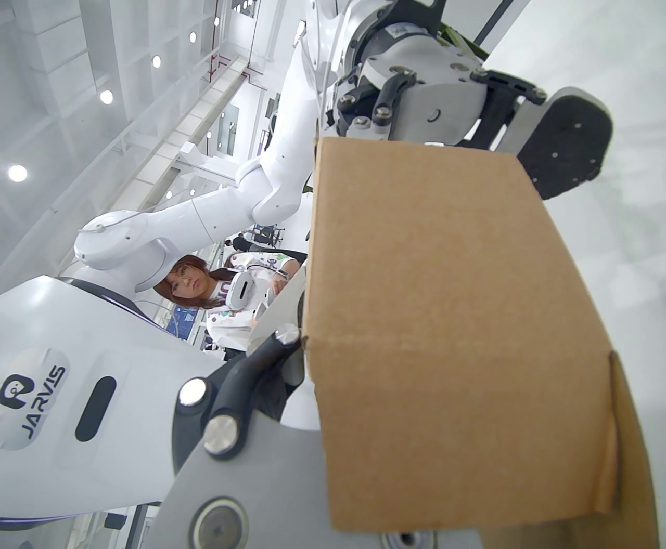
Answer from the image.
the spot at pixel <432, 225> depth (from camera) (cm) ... 7.8
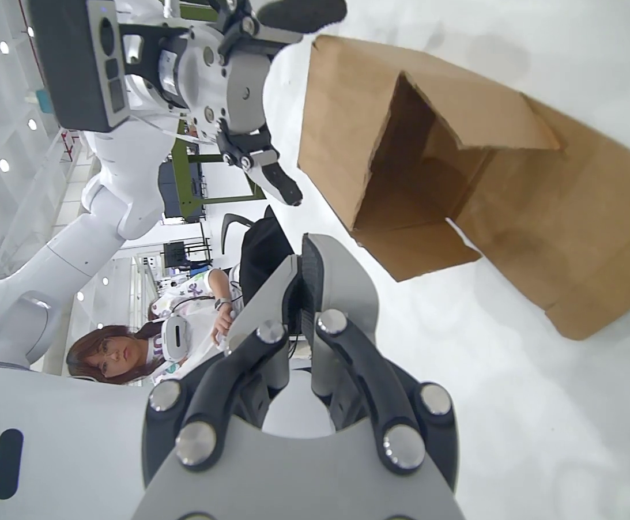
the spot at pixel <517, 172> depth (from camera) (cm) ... 14.1
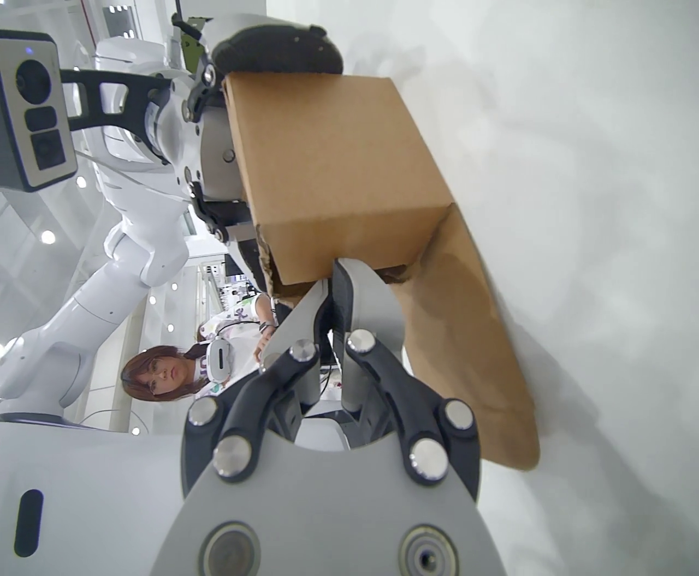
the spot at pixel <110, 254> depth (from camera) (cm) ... 43.5
